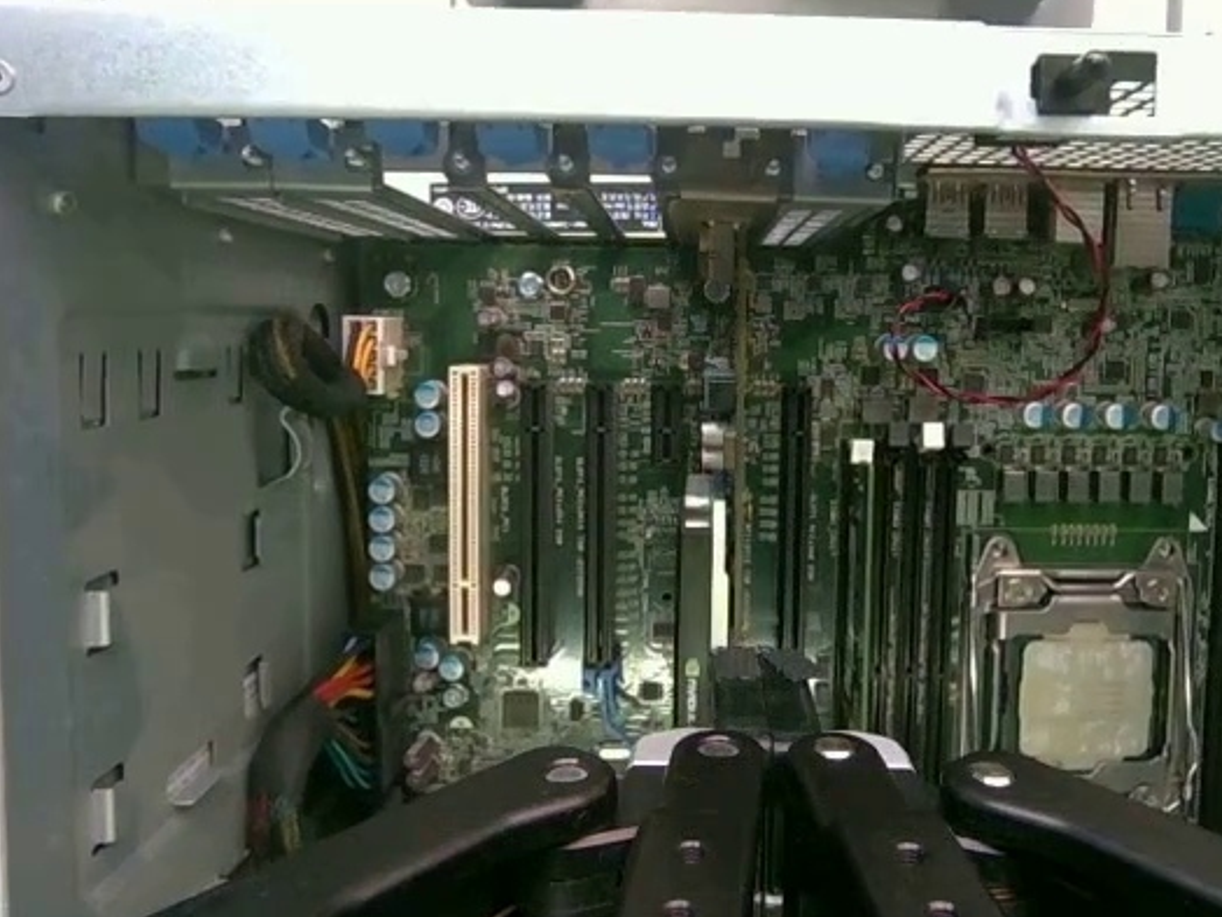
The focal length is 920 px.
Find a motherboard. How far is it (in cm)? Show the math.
Position in the image: (649, 460)
Edge pixels: (372, 477), (1216, 498)
Span in the image = √((1216 - 372)² + (498 - 477)²) = 844 px
True span ≈ 27.2 cm
Distance from the camera = focal length · true span / span in the image = 920 · 27.2 / 844 = 29.6 cm
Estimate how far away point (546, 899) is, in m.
0.092
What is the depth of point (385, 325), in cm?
27.1
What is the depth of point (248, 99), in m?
0.137
